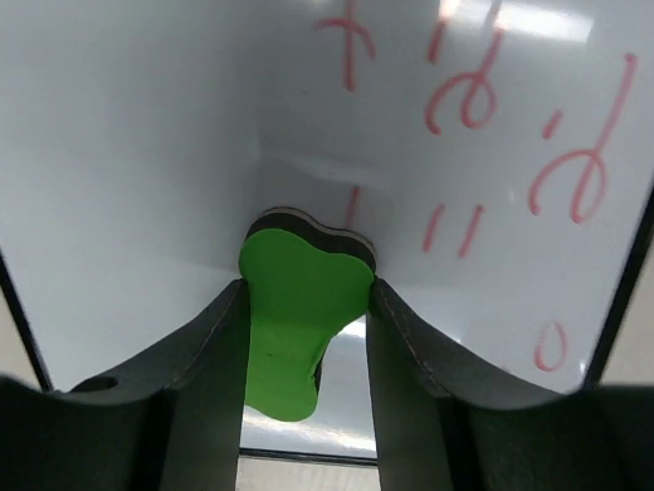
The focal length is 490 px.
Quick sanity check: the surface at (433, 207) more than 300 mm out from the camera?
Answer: No
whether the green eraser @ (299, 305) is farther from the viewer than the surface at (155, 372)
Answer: Yes
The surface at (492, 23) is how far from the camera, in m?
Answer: The surface at (492, 23) has a depth from the camera of 0.119 m.
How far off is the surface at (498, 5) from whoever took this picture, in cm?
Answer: From where the picture was taken, the surface at (498, 5) is about 11.7 cm away.
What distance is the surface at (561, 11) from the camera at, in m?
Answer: The surface at (561, 11) has a depth from the camera of 0.117 m.
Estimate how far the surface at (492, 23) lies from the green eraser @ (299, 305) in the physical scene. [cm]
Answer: Measured in 3D, the distance from the green eraser @ (299, 305) to the surface at (492, 23) is 9.2 cm.
